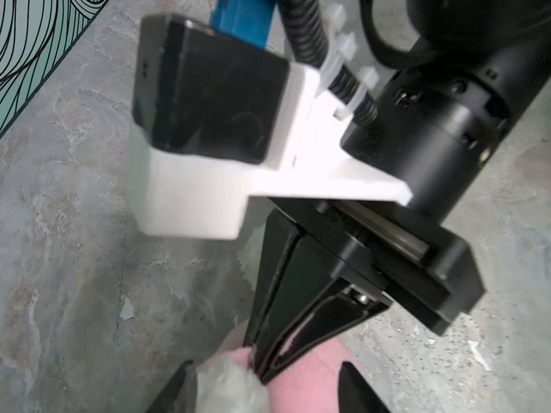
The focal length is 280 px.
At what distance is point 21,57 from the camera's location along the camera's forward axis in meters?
0.445

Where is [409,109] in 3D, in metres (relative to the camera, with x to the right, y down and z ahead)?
(0.055, -0.037, 0.119)

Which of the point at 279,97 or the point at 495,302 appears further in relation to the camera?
the point at 495,302

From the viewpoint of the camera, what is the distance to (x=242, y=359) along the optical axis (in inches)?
5.09

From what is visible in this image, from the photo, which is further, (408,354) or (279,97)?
(408,354)

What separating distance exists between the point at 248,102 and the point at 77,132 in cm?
42.7

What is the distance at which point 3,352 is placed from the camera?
0.894 ft

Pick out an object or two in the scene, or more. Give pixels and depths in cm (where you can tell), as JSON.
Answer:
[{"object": "shirt", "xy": [304, 397], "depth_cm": 14.1}, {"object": "fluffy white limb", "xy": [230, 406]}]

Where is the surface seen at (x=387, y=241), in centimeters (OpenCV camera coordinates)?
(4.0, 1.2, 10.4)

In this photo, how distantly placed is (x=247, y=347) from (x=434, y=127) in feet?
0.396

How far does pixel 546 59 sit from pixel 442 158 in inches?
2.12

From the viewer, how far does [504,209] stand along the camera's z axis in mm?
286

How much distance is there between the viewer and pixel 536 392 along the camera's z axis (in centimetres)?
22.3

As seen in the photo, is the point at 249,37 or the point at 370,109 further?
the point at 370,109

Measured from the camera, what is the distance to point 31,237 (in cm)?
32.5

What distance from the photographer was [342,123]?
10.3 centimetres

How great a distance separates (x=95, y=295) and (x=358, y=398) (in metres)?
0.301

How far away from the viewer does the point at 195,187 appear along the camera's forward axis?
6.7 centimetres
